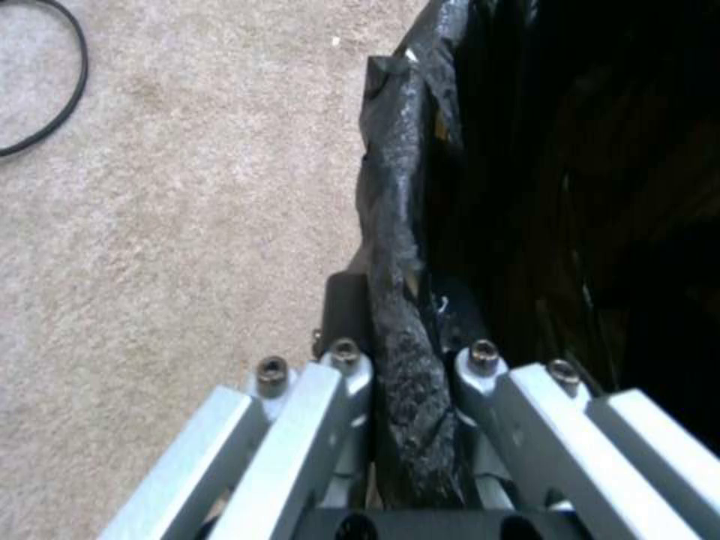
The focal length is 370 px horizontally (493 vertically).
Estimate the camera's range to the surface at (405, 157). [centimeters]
10.2 cm
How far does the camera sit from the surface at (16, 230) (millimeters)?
364 mm
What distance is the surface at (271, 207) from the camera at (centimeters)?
39.6 cm
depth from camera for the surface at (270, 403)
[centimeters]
8.3 cm
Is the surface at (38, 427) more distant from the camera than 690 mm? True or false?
false
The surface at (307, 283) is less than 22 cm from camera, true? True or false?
false
